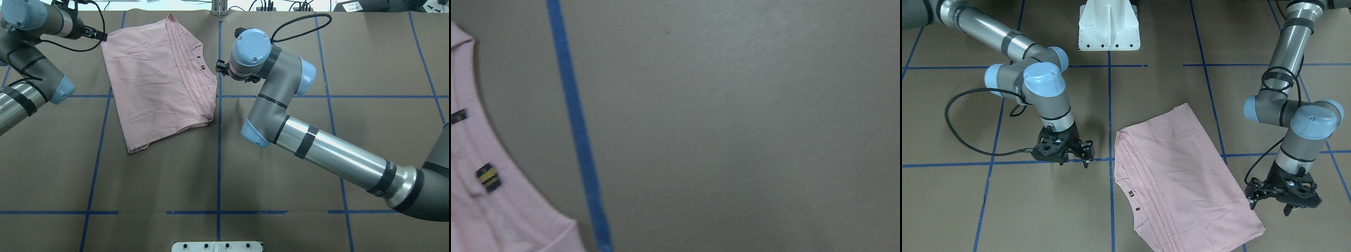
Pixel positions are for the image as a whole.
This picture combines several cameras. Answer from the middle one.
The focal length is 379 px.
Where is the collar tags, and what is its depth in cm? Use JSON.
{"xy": [486, 178], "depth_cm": 24.4}
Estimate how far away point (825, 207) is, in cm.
20.8
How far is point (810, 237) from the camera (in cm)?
20.4
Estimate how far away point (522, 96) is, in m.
0.260
